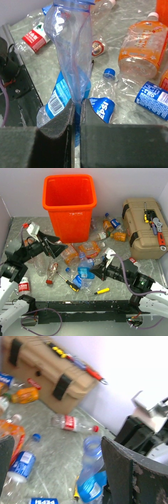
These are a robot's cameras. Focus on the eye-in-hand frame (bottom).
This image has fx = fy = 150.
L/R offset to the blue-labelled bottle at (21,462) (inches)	left: 4.6
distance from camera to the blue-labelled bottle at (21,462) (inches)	17.6
